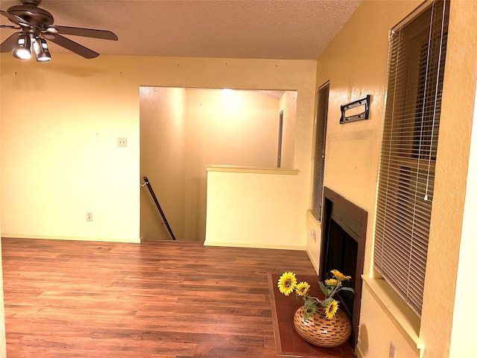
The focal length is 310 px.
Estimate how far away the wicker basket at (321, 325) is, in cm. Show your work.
Opposite edges: (293, 326), (351, 326)
Actual size: about 36.4 cm
Apparent size = 351 - 293 = 58 px
Depth = focal length * actual size / apparent size = 310 * 36.4 / 58 = 194.6 cm
